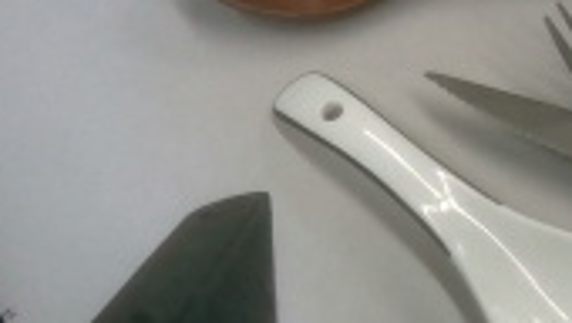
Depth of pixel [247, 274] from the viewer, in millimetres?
That's 90 mm.

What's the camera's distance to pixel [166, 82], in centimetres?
That's 22 cm.

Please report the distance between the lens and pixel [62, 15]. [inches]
Estimated at 9 in.

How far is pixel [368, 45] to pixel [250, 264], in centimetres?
About 13 cm apart.

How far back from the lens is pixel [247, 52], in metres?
Roughly 0.22 m from the viewpoint.

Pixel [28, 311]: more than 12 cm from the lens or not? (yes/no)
Yes

